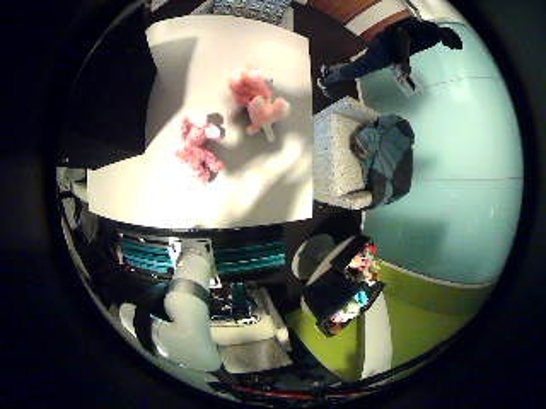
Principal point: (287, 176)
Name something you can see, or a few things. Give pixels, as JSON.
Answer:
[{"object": "white table", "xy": [169, 188]}]

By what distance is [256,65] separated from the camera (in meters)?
0.327

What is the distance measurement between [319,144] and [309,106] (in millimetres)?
691

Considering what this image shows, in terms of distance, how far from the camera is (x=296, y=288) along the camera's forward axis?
1.260 meters

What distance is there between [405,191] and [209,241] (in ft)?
4.663

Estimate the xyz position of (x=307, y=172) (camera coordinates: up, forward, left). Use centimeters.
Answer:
(0.3, 40.3, -5.9)

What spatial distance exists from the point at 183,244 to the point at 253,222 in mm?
221

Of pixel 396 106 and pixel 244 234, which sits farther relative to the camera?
pixel 396 106

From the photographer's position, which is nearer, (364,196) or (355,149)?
(364,196)

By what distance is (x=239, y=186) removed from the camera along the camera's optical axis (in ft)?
1.022

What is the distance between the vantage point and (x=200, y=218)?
0.264 meters

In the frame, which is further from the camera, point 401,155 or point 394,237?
point 394,237

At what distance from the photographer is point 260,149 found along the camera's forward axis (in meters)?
0.337

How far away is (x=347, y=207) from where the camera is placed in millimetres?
835

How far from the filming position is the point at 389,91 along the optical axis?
4.546ft

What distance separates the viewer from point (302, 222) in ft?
4.286

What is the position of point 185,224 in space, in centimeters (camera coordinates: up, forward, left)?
(-12.4, 24.5, 25.6)

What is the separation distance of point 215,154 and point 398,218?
6.737 ft
